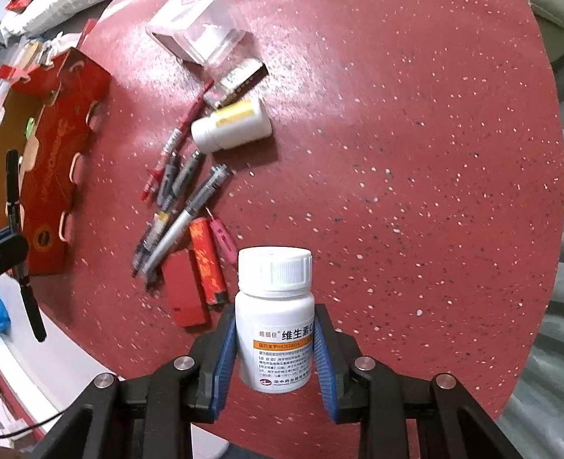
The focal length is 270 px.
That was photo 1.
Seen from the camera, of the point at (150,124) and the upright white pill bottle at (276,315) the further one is the point at (150,124).
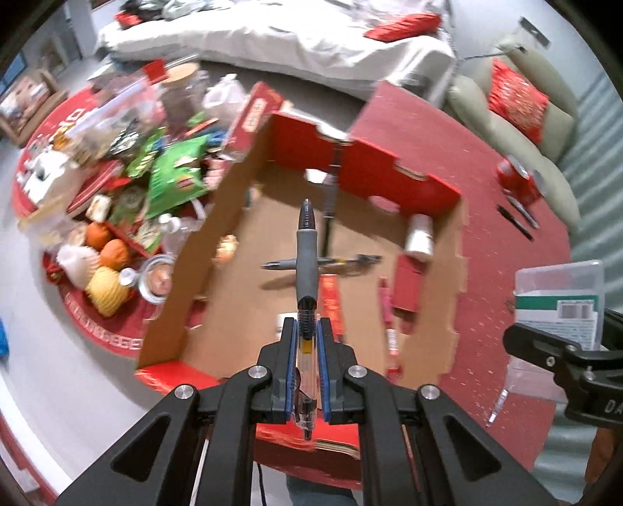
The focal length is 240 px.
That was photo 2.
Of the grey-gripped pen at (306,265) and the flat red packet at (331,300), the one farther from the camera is the flat red packet.
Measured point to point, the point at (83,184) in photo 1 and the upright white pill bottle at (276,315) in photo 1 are 361 millimeters apart.
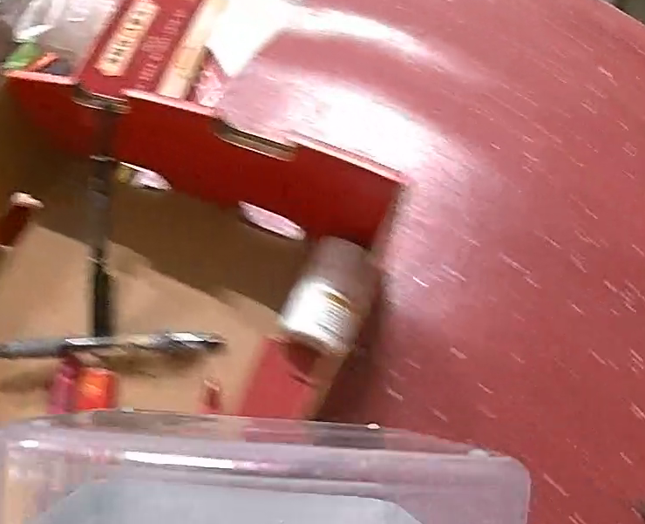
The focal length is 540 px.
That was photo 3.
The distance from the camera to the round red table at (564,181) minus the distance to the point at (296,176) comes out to 82 millimeters.
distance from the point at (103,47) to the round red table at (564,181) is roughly 505 millimeters
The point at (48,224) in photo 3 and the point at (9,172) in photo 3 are 46 millimeters apart.
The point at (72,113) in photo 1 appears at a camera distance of 262 millimeters.
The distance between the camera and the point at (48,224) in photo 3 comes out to 330 millimeters.
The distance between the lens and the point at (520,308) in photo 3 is 310 millimeters.
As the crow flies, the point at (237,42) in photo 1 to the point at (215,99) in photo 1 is 93 millimeters.
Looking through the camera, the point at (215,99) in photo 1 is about 267 millimeters away.
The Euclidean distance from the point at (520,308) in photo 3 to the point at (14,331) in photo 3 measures 311 millimeters.
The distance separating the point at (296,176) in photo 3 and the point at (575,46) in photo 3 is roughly 311 millimeters.
